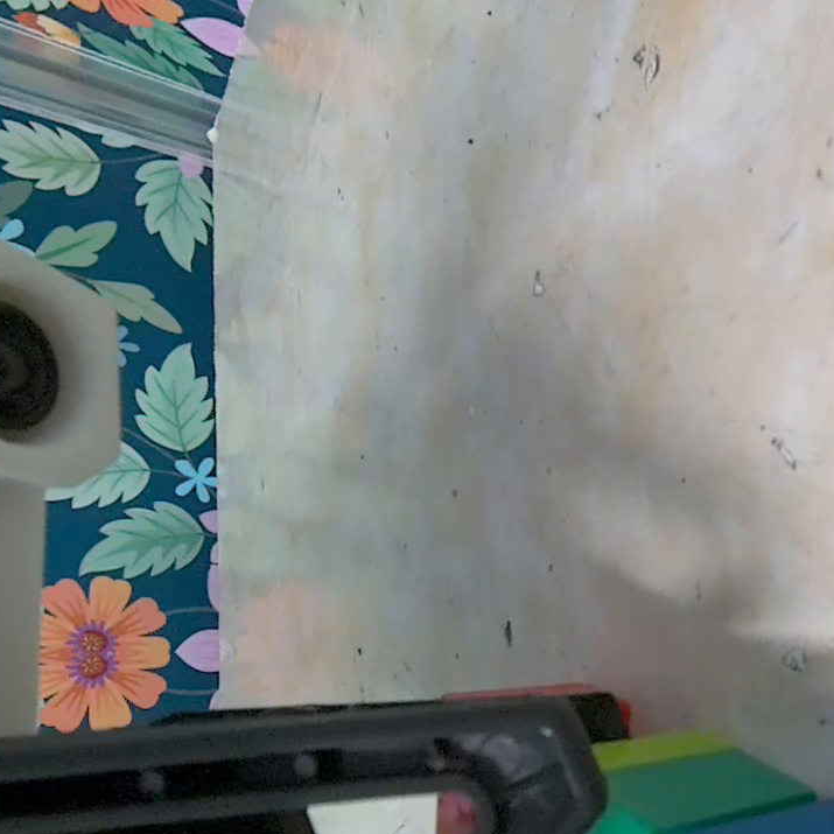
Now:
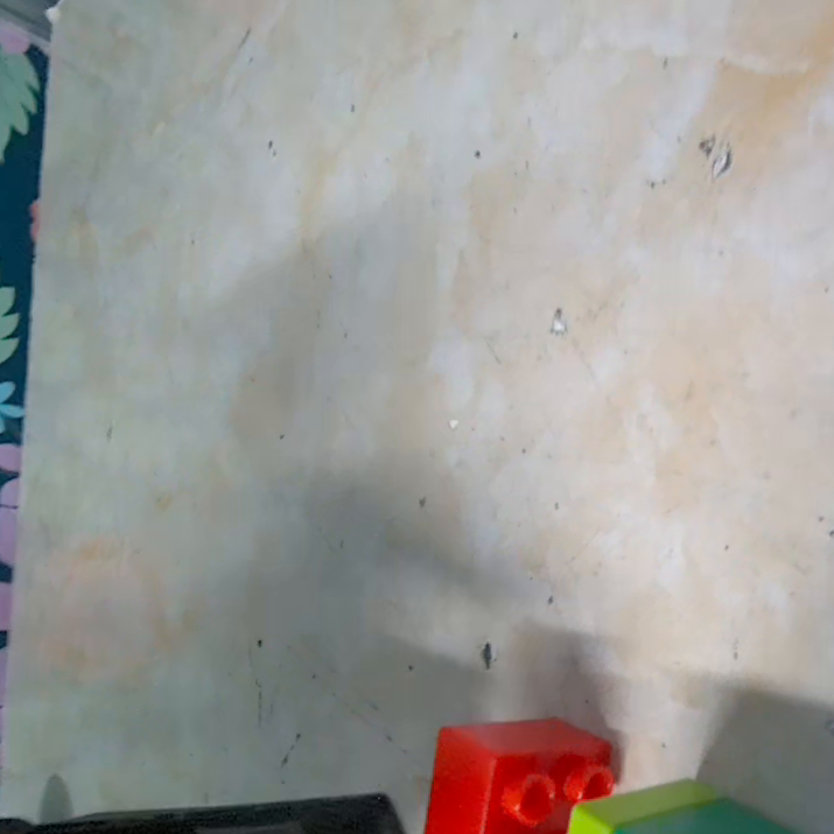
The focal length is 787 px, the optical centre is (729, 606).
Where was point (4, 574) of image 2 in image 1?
[214, 622]
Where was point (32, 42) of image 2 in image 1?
[204, 164]
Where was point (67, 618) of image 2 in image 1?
[250, 653]
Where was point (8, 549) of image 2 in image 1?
[216, 599]
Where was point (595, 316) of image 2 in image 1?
[564, 268]
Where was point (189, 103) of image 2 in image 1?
[290, 176]
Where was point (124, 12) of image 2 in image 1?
[250, 113]
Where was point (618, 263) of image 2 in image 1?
[578, 206]
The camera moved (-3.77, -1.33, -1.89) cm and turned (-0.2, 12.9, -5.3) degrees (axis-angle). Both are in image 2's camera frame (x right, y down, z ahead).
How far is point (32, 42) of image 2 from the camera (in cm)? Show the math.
Same point in image 1: (204, 164)
Lens distortion: small, but non-square pixels can throw off triangulation
Depth: about 53.2 cm
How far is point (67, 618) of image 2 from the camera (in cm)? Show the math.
Same point in image 1: (250, 653)
Lens distortion: small
Without the rotation = (250, 653) rotated by (0.2, -12.9, 5.3) degrees = (-40, 597)
Disparity in x = -40 - 67 = -107 px
Pixels from centre = -40 - 729 = -769 px
Depth = (focal length * move right - pixels from centre * move ahead) / disparity = (787 * (-3.77) - (-769) * (-1.89)) / (-107) = (-2966.99 - 1453.41) / (-107) = -4420.4 / (-107) = 41.3 cm
